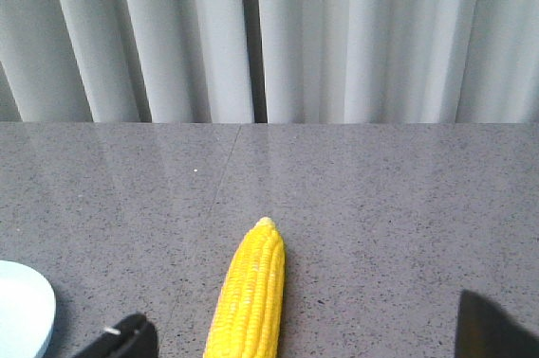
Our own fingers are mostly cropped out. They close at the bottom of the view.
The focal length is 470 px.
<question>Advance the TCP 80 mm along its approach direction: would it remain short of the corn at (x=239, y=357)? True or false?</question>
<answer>true</answer>
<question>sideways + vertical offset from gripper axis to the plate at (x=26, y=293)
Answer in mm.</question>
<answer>233 mm left; 127 mm down</answer>
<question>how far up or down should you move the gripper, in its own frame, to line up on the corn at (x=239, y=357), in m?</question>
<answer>0.118 m down</answer>
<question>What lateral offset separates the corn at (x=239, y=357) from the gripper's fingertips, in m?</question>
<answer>0.043 m left</answer>
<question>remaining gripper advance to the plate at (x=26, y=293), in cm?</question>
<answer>approximately 24.5 cm</answer>
